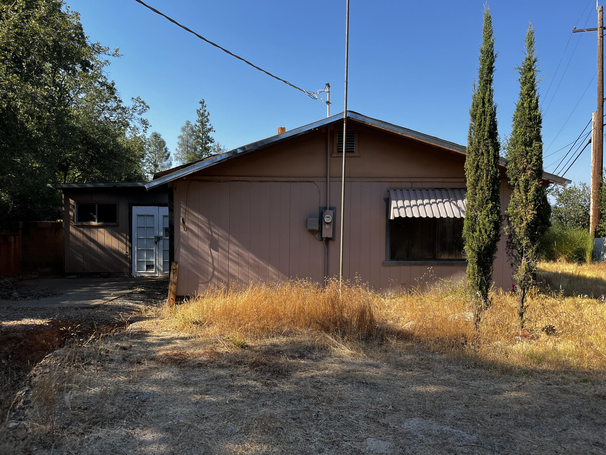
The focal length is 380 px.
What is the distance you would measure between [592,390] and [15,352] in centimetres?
608

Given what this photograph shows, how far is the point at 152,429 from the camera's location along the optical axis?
9.30ft

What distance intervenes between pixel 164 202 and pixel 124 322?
5376mm

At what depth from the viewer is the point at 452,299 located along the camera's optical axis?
612 cm

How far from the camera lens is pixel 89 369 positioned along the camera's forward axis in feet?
12.9

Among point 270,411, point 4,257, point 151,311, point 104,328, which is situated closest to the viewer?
point 270,411

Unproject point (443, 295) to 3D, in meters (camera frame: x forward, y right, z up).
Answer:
(6.78, 2.49, -1.21)

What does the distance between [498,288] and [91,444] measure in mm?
6800

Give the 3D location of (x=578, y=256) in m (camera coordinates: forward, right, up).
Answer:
(12.79, 9.23, -0.96)

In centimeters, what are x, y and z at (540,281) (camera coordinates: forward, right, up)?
(855, 531, -120)

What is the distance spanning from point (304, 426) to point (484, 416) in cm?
147

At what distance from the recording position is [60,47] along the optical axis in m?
9.66

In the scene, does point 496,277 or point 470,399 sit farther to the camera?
point 496,277

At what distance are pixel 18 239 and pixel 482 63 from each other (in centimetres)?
1227

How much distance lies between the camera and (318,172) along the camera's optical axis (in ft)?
23.9

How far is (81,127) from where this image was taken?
13.7m

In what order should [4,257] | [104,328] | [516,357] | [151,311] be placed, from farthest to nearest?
[4,257] → [151,311] → [104,328] → [516,357]

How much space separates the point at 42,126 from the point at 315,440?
9.68 meters

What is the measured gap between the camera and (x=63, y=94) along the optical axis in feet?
38.2

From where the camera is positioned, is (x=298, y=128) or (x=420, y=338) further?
(x=298, y=128)

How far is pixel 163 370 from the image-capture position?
3996 millimetres

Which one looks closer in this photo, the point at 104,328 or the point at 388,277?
the point at 104,328

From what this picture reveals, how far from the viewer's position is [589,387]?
3648mm
